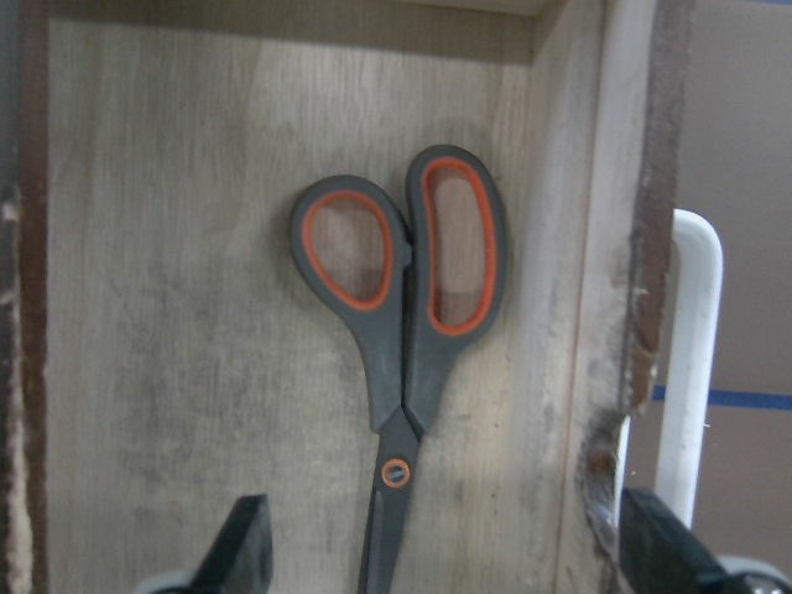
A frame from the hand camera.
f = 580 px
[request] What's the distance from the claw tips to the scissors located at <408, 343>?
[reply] The fingertips are 6.1 cm from the scissors located at <408, 343>.
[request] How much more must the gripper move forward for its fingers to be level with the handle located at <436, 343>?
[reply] Close to 4.7 cm.
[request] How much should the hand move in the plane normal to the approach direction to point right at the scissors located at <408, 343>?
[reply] In gripper coordinates, pointing the fingers straight at the scissors located at <408, 343> calls for a shift of 0.9 cm left and 3.7 cm up.
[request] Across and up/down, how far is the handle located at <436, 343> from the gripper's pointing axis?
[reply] Aligning the claw with the handle located at <436, 343> in the gripper frame takes 0.1 cm right and 3.7 cm up.
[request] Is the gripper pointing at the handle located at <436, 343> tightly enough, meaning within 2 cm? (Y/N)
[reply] N
